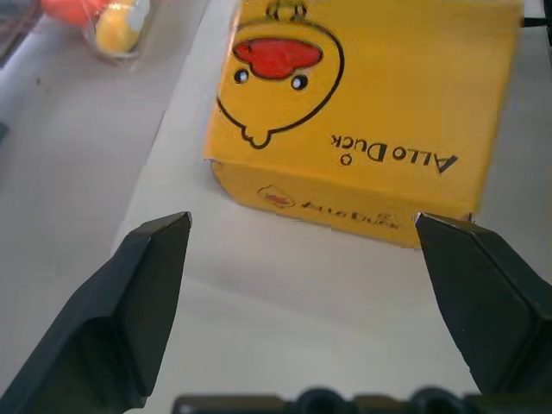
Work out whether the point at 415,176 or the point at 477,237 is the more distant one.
Of the point at 415,176 and the point at 477,237, the more remote from the camera is the point at 415,176.
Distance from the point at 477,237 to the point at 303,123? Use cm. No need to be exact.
From the point at 303,123 to the point at 477,237 it is 12 cm.
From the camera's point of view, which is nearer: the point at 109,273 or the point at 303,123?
Between the point at 109,273 and the point at 303,123, the one closer to the camera is the point at 109,273.
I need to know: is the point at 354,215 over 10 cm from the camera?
yes
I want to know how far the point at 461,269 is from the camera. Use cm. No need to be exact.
In camera coordinates, the point at 461,269 has a depth of 8 cm.
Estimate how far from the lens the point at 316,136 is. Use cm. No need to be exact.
The point at 316,136 appears at a camera distance of 18 cm.
